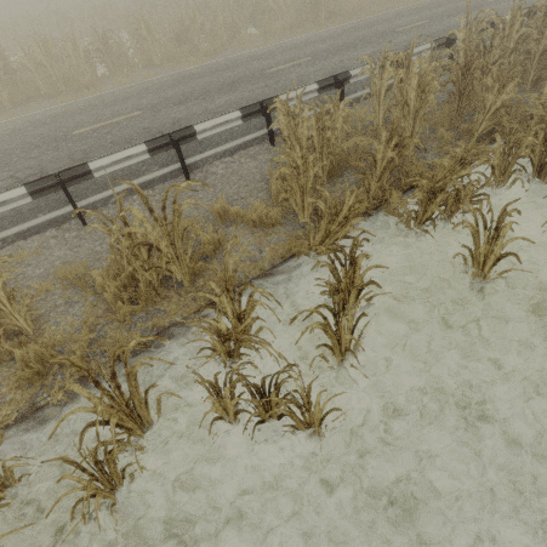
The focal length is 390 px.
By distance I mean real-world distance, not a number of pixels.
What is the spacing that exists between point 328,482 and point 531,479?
1986mm

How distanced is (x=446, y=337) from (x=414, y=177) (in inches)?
110

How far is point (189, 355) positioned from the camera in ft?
17.1

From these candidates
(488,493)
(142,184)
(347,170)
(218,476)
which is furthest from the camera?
(142,184)

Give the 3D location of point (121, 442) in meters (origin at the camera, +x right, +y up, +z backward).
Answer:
(-1.50, -1.67, -4.20)

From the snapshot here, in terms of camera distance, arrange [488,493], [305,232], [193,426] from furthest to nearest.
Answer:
[305,232] > [193,426] > [488,493]

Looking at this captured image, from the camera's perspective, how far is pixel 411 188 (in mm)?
6691

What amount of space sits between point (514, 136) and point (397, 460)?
20.6 ft

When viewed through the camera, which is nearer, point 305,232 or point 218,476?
point 218,476

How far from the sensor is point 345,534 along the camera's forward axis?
12.4 ft

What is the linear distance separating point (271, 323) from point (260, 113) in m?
4.78

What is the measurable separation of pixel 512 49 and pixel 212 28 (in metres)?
14.3

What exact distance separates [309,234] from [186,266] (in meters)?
1.94

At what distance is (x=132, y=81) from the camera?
13.9 meters

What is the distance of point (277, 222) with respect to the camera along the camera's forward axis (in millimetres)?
6171

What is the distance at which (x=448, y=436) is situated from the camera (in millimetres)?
4186

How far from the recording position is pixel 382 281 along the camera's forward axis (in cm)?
595

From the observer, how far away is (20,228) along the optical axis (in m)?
7.02

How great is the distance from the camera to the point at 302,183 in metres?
5.59

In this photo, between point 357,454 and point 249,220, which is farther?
point 249,220

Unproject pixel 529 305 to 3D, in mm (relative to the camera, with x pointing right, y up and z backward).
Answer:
(3574, -427, -5179)

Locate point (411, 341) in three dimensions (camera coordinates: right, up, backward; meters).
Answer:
(1.85, -0.88, -5.11)

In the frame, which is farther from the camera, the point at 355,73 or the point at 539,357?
the point at 355,73
